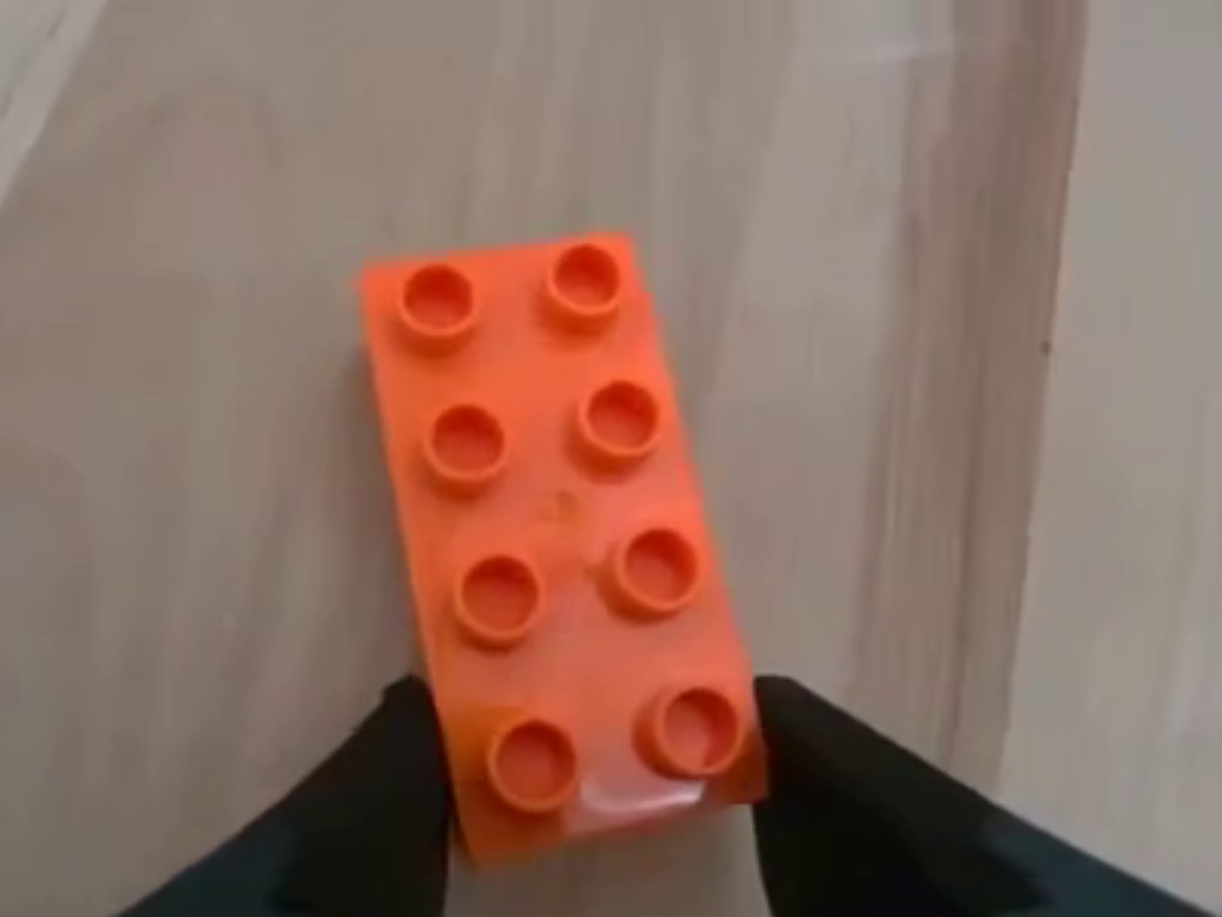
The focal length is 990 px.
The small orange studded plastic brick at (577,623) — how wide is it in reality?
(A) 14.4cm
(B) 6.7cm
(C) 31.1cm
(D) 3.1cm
(D) 3.1cm
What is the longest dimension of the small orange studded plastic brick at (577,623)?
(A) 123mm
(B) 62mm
(B) 62mm
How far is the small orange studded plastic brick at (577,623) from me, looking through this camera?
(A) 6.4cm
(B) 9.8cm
(B) 9.8cm
